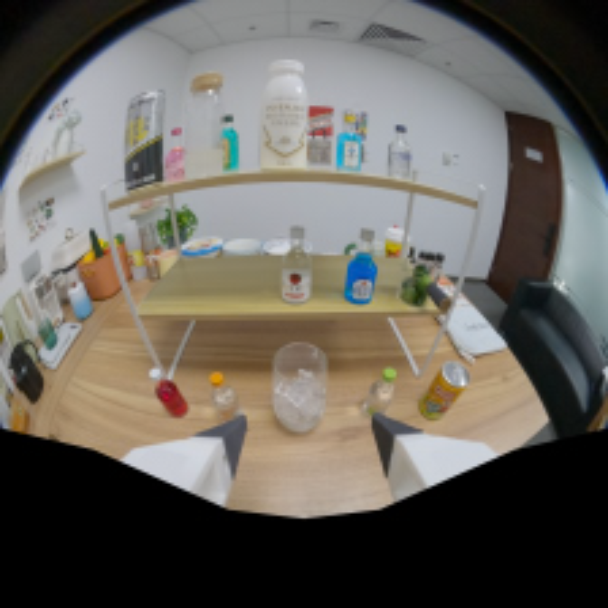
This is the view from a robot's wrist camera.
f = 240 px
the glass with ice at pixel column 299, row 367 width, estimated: 55 mm
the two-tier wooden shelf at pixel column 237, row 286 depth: 352 mm
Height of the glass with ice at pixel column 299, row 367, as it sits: 131 mm
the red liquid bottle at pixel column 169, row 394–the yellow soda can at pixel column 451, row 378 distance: 410 mm
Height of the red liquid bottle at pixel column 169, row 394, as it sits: 97 mm
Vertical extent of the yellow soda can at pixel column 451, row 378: 94 mm
